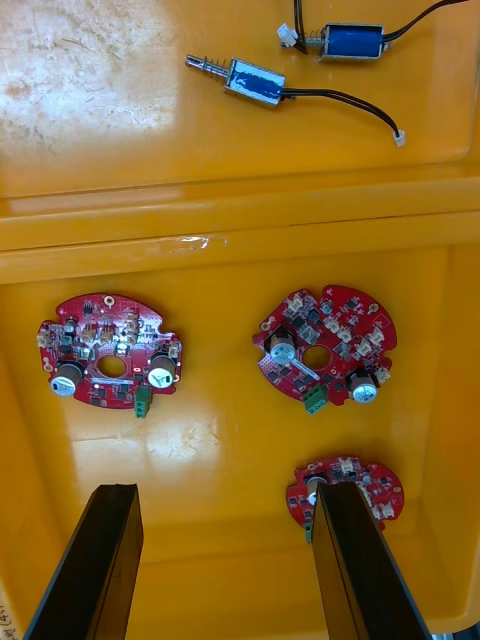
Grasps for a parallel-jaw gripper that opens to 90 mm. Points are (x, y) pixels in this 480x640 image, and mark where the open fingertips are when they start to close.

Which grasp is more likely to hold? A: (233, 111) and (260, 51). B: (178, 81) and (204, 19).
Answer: A

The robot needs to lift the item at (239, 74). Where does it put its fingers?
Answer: [[270, 124], [287, 60]]

